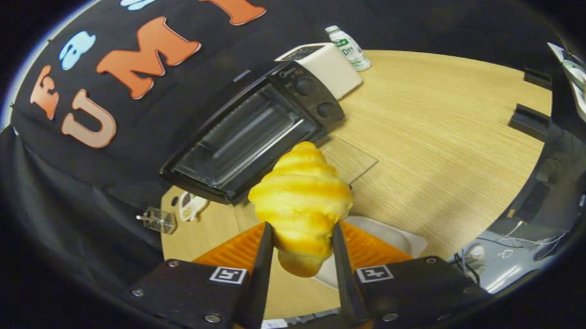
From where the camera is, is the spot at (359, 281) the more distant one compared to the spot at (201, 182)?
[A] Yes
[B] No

[B] No

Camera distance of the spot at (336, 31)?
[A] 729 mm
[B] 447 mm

[B] 447 mm

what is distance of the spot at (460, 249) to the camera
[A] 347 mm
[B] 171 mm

[B] 171 mm

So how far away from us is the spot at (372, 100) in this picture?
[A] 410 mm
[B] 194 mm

[A] 410 mm

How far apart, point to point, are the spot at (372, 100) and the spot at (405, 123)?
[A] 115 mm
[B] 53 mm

[A] 115 mm

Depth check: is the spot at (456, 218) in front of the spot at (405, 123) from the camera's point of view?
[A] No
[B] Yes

[B] Yes

